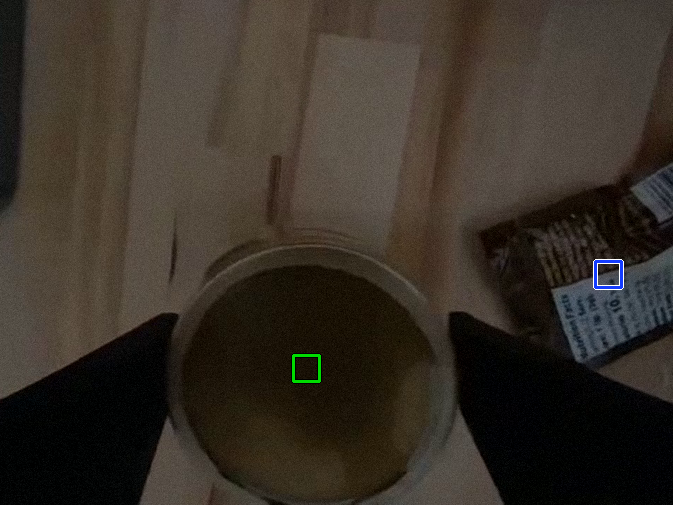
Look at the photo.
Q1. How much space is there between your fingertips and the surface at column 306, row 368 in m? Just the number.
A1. 0.018

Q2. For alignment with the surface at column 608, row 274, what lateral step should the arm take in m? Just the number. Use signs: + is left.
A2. -0.119

